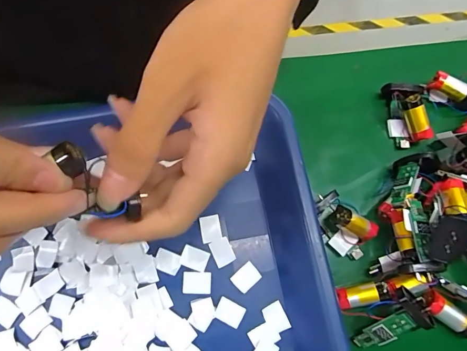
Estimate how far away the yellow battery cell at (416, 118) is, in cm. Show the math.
Endpoints: (408, 96), (423, 140)
Real span ≈ 3.7 cm
Span in pixels = √((423 − 408)² + (140 − 96)²) = 46 px
Focal length ≈ 370 px
Depth = focal length × real span / span in pixels = 370 × 3.7 / 46 = 29.8 cm
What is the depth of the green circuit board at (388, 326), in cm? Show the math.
Endpoints: (356, 345), (412, 318)
Real span ≈ 4.3 cm
Span in pixels = √((412 − 356)² + (345 − 318)²) = 62 px
Depth = focal length × real span / span in pixels = 370 × 4.3 / 62 = 25.7 cm
